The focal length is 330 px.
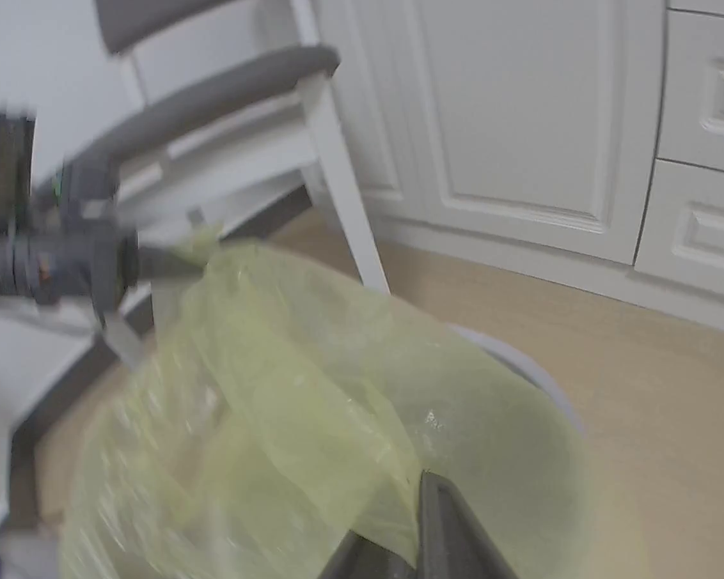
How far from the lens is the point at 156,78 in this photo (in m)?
0.580

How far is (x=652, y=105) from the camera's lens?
0.274 meters

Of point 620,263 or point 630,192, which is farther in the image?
point 620,263

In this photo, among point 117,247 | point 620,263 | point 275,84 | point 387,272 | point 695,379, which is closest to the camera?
point 117,247

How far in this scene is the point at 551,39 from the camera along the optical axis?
315mm

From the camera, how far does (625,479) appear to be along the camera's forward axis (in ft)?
0.904

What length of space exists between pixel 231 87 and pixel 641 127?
1.473 feet

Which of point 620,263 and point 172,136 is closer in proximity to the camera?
point 172,136

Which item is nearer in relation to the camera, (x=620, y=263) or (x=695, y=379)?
(x=695, y=379)

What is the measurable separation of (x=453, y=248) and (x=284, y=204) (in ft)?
2.108

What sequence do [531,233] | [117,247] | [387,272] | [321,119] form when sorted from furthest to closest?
[387,272], [531,233], [321,119], [117,247]

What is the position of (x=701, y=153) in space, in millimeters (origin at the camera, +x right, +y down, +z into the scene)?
(395, -173, 255)

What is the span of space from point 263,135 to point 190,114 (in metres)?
0.065

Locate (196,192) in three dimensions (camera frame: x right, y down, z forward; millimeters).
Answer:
(-155, -90, 293)

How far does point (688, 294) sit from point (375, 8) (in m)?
0.677

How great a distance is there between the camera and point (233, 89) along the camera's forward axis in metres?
0.234

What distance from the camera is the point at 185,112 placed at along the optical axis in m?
0.237

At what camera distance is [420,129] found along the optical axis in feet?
1.802

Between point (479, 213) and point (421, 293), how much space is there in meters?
0.192

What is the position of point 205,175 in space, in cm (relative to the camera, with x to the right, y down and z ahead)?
(-14.5, -10.4, 28.7)

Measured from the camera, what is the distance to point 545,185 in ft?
1.471

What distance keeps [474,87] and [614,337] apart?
0.444m

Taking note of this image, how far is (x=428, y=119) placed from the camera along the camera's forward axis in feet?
1.723
